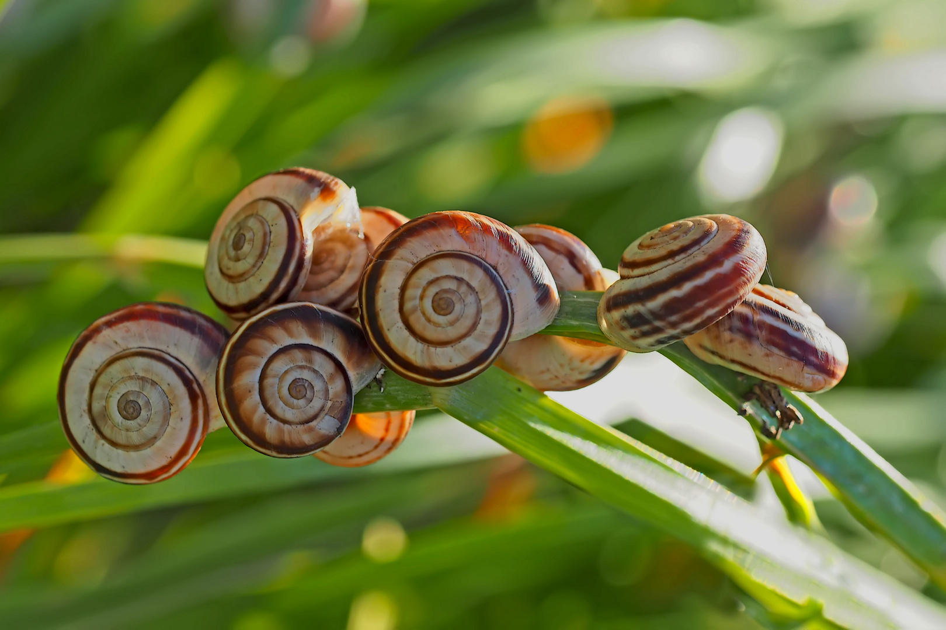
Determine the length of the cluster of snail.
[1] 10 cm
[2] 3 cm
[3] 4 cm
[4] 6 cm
4
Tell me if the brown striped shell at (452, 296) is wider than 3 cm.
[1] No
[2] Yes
1
